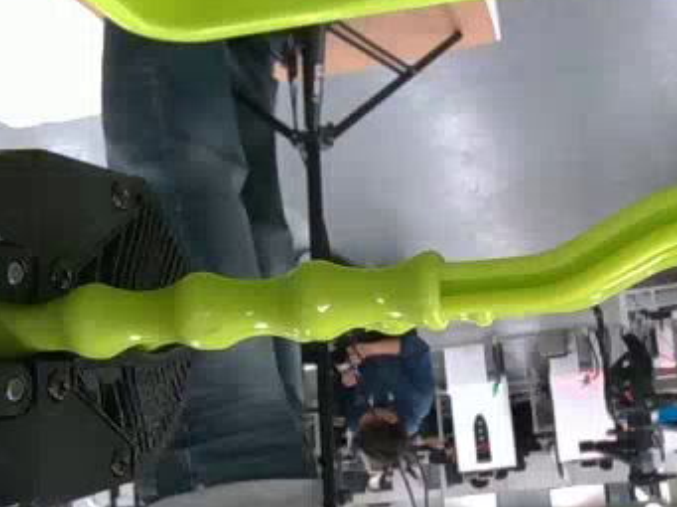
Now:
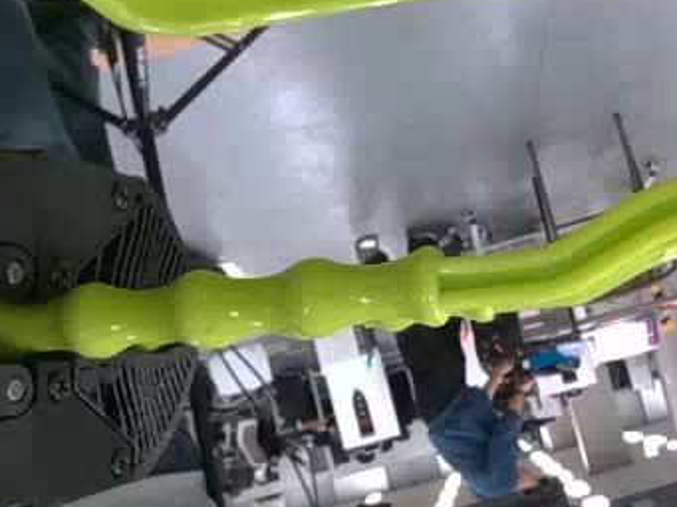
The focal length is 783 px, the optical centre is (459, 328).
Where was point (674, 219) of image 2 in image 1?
moved
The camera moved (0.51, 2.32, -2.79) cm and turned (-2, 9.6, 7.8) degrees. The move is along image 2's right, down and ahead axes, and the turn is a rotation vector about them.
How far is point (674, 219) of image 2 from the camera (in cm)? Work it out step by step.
Match in image 1: it moved, so can't triangulate
Depth ≈ 15.9 cm
